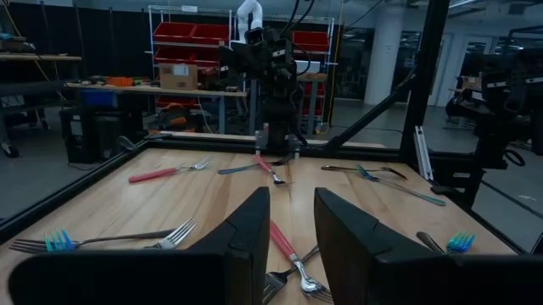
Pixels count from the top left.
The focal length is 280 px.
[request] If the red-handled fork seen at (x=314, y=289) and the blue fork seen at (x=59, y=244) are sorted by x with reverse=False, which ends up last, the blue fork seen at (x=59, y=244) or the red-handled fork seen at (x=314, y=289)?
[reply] The red-handled fork.
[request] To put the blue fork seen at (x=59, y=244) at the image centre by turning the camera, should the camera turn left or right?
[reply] Left.
